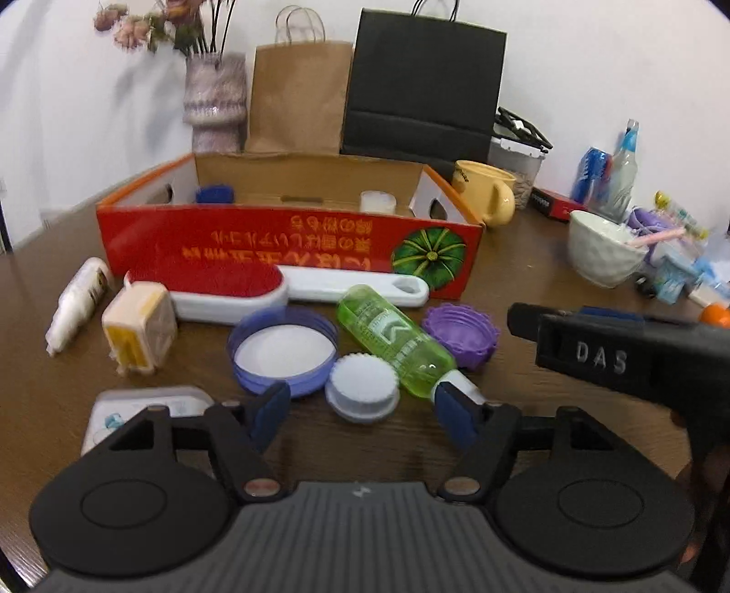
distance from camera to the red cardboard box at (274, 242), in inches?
Estimated at 9.7 in.
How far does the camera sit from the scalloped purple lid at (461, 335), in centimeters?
Around 21.3 cm.
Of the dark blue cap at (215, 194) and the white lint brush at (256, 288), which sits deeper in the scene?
My answer is the dark blue cap.
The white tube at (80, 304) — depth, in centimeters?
I'd estimate 19.2 cm.
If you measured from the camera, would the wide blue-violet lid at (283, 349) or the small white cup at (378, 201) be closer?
It's the wide blue-violet lid.
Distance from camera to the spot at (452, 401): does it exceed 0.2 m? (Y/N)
N
